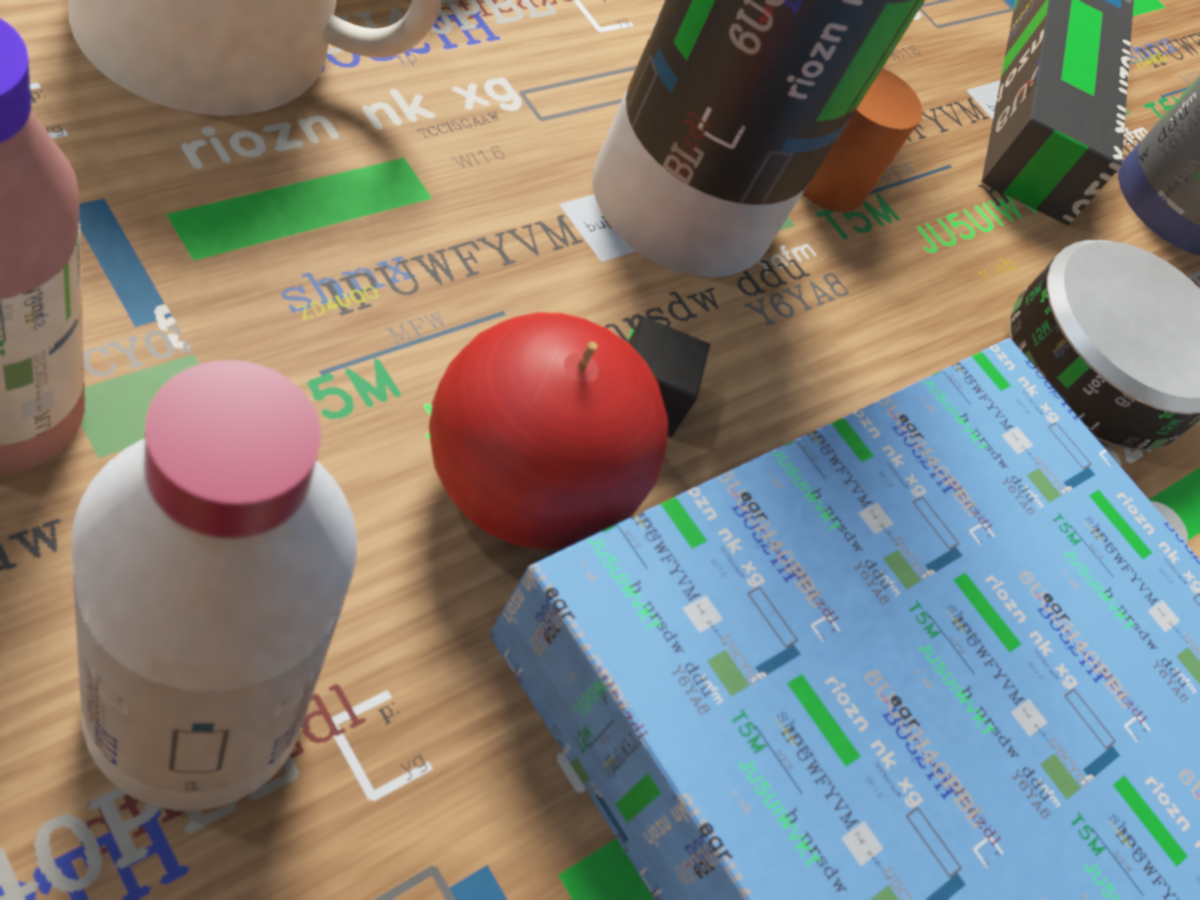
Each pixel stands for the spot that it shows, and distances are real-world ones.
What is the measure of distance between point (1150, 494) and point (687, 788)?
0.27m

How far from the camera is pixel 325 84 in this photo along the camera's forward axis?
0.46m

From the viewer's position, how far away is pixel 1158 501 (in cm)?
48.3

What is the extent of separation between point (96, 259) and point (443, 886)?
0.721 feet

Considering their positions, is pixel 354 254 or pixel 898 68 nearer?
pixel 354 254

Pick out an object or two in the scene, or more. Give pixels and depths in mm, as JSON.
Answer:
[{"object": "bottle", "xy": [208, 587], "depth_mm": 228}, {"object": "can", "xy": [1115, 341], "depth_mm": 471}]

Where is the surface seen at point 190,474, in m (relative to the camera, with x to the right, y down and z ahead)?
(-0.070, 0.004, 0.212)

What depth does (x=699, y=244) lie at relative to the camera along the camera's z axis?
1.492ft

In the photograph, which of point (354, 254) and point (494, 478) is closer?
point (494, 478)

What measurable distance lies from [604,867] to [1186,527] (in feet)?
0.92

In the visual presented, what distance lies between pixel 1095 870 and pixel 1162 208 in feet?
1.16

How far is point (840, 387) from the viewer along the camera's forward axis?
0.46 metres

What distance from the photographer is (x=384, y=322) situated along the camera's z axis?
1.349ft

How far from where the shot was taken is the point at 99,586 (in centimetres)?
23.4

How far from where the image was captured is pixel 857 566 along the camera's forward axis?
0.36m

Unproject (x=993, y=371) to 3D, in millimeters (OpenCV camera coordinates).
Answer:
(135, -27, 425)

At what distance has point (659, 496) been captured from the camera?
1.340 ft

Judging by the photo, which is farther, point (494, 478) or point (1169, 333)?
point (1169, 333)
